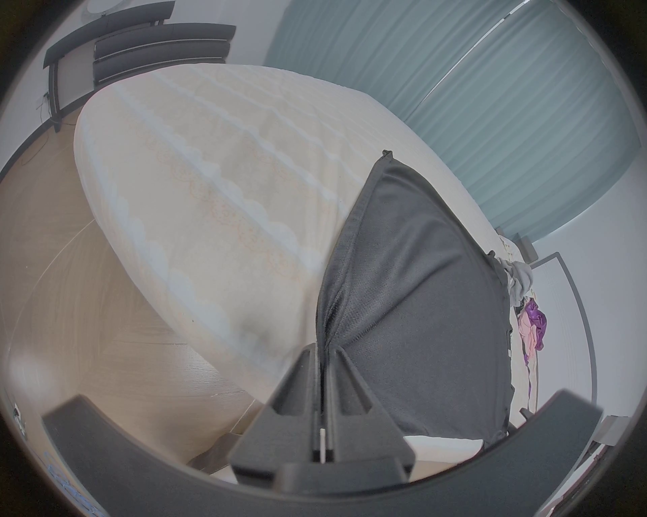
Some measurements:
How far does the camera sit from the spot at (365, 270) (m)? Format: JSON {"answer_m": 0.153}
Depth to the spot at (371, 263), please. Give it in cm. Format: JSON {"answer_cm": 15.9}
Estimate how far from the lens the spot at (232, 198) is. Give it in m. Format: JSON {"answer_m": 0.126}
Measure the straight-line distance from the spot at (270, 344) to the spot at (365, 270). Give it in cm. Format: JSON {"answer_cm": 9.8}
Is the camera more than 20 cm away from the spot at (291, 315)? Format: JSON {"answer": false}
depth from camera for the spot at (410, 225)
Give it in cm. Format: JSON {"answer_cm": 22.8}
